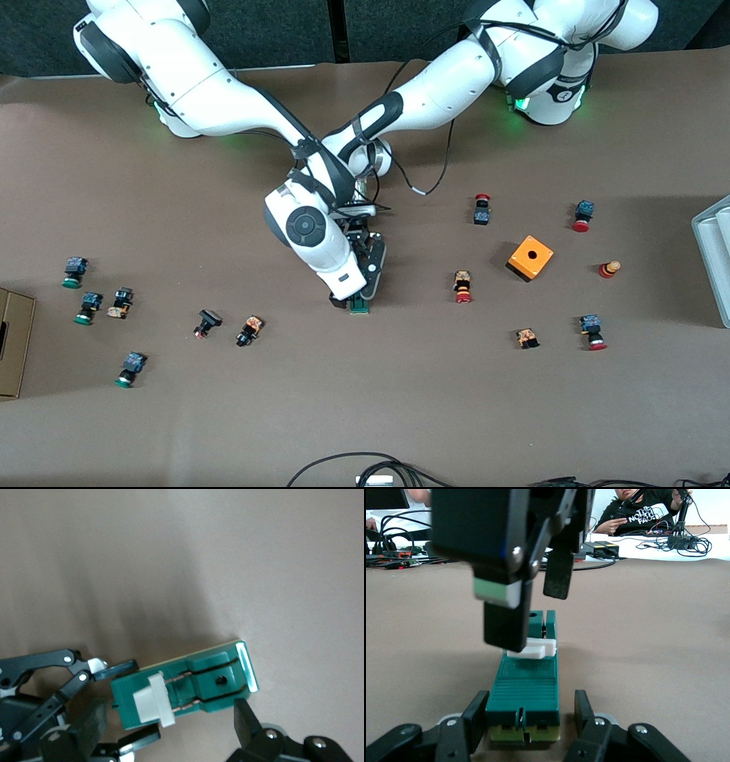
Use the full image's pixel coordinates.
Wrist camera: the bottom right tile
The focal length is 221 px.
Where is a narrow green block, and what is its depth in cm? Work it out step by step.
Pixel: (527, 682)
Edges: (495, 679), (558, 677)
Apparent size = sqrt((558 - 495)**2 + (679 - 677)**2) = 63 px
Real size ~ 4.2 cm
Depth = focal length * real size / apparent size = 221 * 4.2 / 63 = 14.7 cm
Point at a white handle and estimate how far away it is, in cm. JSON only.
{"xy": [534, 648], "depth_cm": 14.9}
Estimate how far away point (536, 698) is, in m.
0.13
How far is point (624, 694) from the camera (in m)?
0.17
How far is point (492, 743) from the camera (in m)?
0.14
